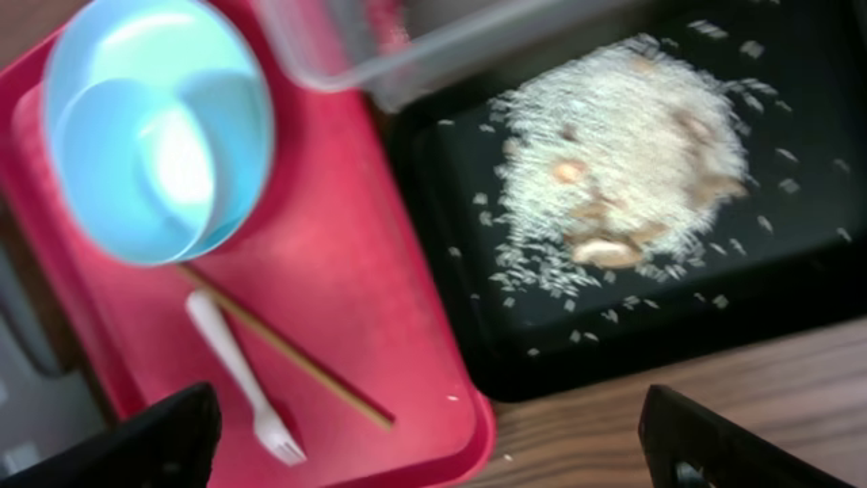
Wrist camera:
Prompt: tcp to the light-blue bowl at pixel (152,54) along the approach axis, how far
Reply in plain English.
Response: About 264 millimeters.

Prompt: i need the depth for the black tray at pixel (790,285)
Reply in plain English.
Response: It's about 253 millimeters away.

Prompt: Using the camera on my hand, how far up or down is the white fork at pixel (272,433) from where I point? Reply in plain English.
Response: That's 203 millimeters down, gripper frame.

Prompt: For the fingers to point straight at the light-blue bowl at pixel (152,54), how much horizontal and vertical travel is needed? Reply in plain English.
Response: You'd go 199 millimeters to the left and 65 millimeters up.

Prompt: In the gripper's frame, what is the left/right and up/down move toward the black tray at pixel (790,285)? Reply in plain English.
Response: The in-plane displacement from the gripper axis to the black tray at pixel (790,285) amounts to 209 millimeters to the right and 56 millimeters down.

